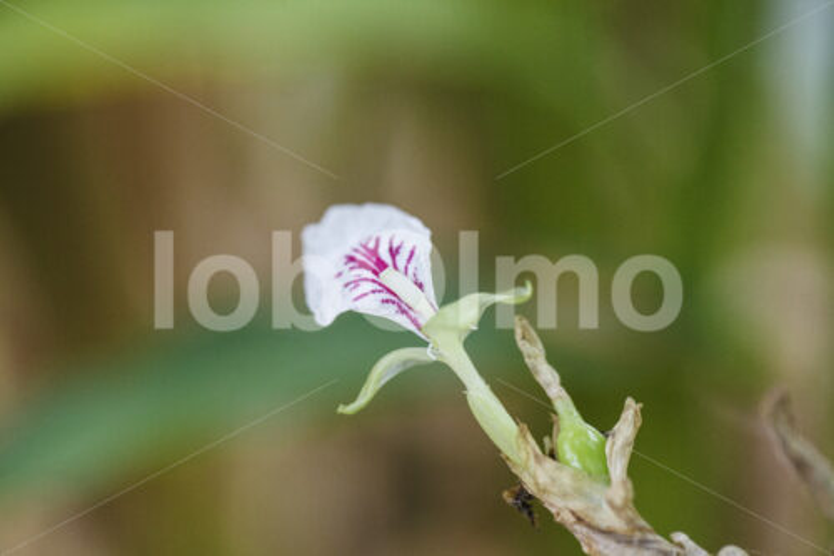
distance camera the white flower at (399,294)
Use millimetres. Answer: Approximately 157 millimetres.
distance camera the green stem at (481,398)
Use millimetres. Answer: Approximately 143 millimetres.
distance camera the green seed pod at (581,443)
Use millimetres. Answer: Approximately 136 millimetres.
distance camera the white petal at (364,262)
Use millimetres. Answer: Approximately 163 millimetres.
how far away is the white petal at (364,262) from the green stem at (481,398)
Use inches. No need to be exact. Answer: Approximately 1 inch.
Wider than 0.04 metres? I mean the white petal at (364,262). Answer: No.
